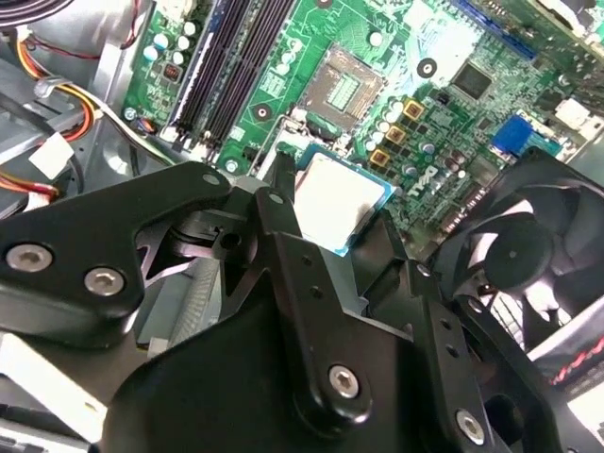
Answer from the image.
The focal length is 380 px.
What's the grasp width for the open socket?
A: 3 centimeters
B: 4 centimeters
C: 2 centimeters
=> B
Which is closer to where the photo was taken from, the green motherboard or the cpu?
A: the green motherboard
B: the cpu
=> B
